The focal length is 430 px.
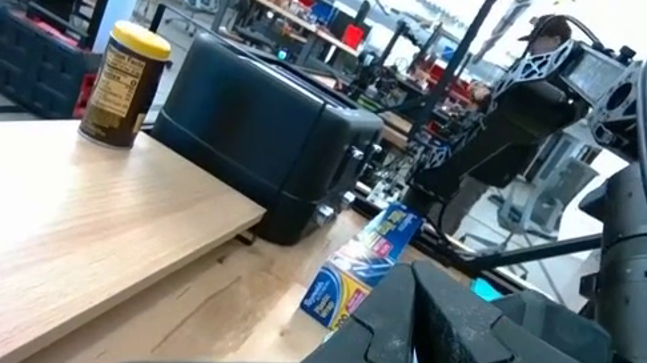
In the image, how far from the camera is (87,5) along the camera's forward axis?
336.6 centimetres

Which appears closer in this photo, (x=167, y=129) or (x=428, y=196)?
(x=167, y=129)

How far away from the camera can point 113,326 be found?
305mm

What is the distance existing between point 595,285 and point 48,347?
0.313 meters

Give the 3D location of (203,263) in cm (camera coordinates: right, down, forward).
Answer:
(-11.3, 7.9, 41.8)

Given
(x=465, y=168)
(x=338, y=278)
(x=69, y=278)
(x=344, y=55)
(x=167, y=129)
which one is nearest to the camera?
(x=69, y=278)

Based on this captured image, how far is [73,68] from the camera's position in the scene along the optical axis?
2301 millimetres

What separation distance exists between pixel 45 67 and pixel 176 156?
2.292 m

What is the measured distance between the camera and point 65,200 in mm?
332

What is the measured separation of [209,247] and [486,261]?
0.548 meters

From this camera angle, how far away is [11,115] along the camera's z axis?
2284mm

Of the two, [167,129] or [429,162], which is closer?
[167,129]

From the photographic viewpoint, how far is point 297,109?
1.554 ft

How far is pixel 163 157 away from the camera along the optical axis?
1.550ft

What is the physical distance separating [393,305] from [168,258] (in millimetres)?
281

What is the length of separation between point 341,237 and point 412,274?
0.543m

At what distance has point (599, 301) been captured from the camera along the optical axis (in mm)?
186

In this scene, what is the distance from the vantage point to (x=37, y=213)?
1.003 ft

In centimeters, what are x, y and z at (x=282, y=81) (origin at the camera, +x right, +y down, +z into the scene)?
(-4.2, -10.7, 47.7)

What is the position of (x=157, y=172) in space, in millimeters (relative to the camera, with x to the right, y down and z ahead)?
(-160, -8, 438)

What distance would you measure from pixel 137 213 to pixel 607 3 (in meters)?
4.617

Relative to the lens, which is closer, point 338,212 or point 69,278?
point 69,278

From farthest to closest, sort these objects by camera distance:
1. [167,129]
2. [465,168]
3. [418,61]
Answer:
[418,61], [465,168], [167,129]
